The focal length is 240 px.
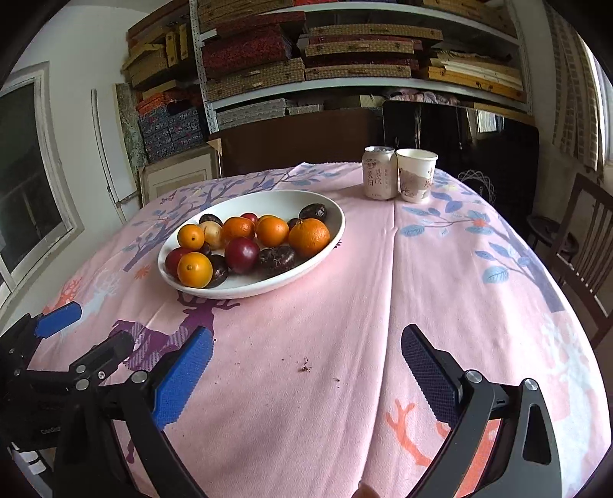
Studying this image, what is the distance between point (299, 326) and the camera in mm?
207

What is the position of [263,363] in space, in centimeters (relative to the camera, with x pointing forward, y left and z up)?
(17.8, 3.6, -8.4)

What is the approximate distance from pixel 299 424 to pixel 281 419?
0.54 inches

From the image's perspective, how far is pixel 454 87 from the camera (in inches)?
30.50

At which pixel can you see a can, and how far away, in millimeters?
(379,172), 365 millimeters

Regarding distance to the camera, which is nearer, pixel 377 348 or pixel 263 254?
pixel 377 348

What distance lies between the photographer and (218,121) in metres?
1.091

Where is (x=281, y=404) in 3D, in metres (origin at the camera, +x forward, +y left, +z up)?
(0.148, 0.019, -0.104)

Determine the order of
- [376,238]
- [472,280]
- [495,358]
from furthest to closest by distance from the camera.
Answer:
[376,238] → [472,280] → [495,358]

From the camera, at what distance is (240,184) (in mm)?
555

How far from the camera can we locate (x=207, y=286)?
9.36 inches

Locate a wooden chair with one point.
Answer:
(582,245)

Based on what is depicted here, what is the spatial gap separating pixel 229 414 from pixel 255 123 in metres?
1.256

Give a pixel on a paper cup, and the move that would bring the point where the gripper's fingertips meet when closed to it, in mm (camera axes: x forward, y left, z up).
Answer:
[416, 174], offset (204, -173, 176)

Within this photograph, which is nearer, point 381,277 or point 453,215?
point 381,277

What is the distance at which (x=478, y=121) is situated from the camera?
76.8 centimetres

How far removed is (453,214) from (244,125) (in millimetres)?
1143

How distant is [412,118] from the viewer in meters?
0.851

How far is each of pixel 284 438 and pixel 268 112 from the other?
4.298ft

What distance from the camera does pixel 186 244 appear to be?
0.838 feet
